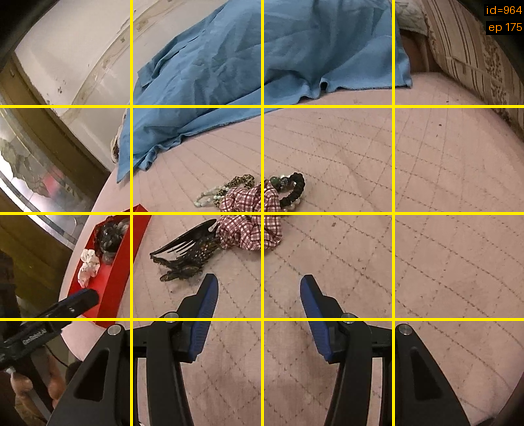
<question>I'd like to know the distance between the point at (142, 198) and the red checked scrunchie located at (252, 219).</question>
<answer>Roughly 0.359 meters.</answer>
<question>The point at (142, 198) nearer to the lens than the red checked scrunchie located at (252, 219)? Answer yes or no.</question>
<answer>no</answer>
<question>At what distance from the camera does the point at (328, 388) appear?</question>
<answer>Maybe 0.106 meters.</answer>
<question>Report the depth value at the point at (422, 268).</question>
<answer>It's roughly 0.123 meters from the lens.</answer>
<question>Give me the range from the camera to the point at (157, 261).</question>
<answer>It's roughly 0.227 meters from the lens.</answer>
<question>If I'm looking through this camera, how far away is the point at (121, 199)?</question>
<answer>Roughly 0.511 meters.</answer>
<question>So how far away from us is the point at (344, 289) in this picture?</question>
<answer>Depth: 0.149 meters.</answer>
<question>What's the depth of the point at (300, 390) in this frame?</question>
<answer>Estimated at 0.113 meters.</answer>
